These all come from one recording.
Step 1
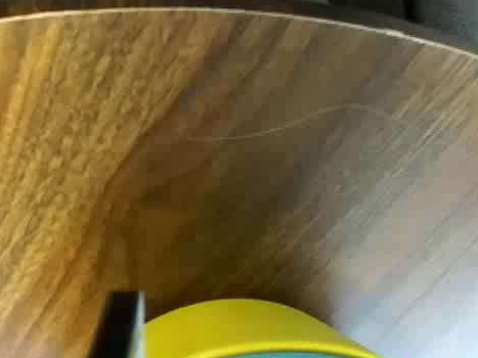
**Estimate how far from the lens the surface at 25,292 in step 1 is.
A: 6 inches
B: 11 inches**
B

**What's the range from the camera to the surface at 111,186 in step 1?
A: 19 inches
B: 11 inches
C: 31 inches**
B

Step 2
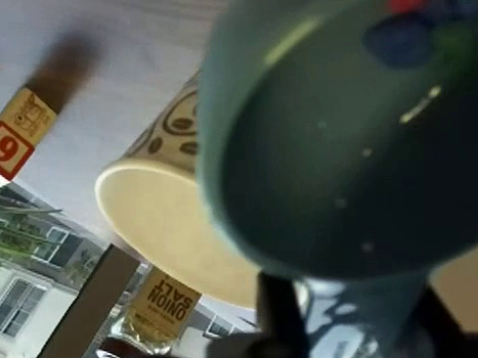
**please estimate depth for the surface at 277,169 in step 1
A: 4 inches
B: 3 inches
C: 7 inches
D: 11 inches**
D

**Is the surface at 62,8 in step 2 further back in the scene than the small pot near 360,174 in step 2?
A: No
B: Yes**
B

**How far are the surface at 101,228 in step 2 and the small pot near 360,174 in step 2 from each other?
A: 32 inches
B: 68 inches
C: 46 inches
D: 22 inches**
D

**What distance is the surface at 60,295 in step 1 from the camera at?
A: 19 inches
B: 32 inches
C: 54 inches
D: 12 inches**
D

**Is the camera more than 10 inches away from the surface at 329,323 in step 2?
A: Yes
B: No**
B

